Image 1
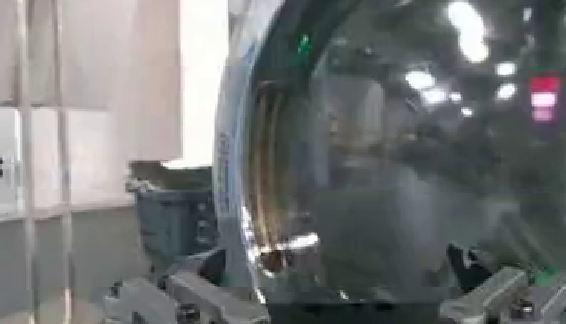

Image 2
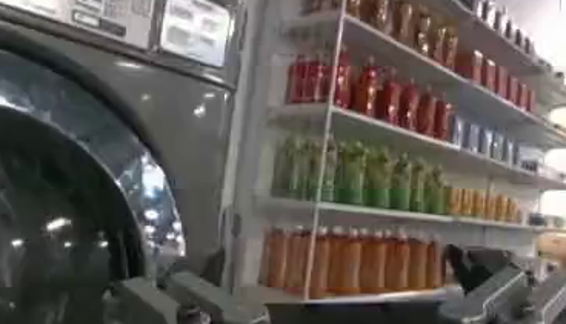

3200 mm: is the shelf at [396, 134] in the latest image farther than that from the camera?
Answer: No.
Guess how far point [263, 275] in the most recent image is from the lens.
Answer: It's 2041 mm away.
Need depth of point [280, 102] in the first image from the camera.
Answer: I'd estimate 522 mm.
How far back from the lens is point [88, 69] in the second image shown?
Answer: Approximately 605 mm.
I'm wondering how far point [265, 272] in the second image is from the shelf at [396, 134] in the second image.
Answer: About 764 mm.
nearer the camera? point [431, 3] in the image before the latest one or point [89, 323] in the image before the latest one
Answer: I'd say point [431, 3] in the image before the latest one.
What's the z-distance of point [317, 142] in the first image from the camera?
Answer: Approximately 527 mm.
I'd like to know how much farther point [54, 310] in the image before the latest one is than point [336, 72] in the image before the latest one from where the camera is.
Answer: Approximately 1226 mm.
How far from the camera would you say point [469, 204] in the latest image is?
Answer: Close to 2562 mm.
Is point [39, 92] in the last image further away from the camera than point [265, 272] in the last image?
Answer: No.
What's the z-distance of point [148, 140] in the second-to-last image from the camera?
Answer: I'd say 3387 mm.
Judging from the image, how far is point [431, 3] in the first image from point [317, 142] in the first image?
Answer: They're about 187 mm apart.
